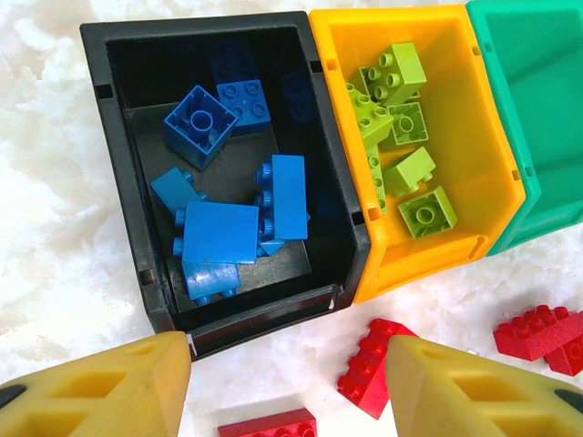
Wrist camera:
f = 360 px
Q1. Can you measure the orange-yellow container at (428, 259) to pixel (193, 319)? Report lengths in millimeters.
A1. 163 millimeters

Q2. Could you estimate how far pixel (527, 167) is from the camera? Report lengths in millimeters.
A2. 238 millimeters

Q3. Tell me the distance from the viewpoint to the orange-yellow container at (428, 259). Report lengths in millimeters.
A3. 251 millimeters

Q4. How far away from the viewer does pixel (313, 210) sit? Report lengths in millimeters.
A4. 236 millimeters

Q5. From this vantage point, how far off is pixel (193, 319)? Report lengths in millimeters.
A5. 211 millimeters

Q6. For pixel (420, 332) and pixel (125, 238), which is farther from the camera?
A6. pixel (420, 332)

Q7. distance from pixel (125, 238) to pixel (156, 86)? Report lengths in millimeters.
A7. 100 millimeters

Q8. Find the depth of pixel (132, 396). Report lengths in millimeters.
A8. 62 millimeters

